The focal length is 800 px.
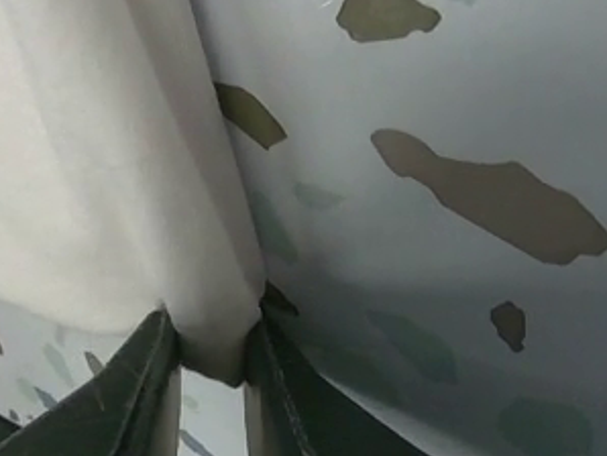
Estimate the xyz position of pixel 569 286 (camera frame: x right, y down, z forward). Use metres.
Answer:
(0.033, 0.007, 0.103)

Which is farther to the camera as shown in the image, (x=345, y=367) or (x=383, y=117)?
(x=345, y=367)

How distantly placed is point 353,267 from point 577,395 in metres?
0.036

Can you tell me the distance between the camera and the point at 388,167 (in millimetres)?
109

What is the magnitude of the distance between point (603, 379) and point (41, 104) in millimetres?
89

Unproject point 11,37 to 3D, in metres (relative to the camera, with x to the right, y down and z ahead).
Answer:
(-0.045, -0.029, 0.119)

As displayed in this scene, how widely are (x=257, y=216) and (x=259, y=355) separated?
0.025 m

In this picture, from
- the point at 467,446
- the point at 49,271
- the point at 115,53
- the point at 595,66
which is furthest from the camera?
the point at 49,271

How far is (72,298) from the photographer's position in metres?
0.159

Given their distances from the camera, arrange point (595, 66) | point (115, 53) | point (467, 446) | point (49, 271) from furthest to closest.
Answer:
point (49, 271)
point (467, 446)
point (115, 53)
point (595, 66)

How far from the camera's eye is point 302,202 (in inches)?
4.85

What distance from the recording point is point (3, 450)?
3.11 inches

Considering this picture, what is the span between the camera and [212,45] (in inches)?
4.52

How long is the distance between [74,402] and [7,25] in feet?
0.197

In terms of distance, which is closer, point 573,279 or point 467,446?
point 573,279

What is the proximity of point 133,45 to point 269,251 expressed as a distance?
1.73 inches

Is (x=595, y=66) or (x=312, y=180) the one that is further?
(x=312, y=180)

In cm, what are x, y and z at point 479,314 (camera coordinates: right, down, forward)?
(2.4, 1.2, 11.5)

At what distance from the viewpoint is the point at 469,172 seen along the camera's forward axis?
10.2cm

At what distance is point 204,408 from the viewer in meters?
0.184

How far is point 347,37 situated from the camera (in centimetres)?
10.1

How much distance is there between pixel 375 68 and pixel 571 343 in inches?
1.74

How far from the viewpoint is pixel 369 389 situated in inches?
5.58
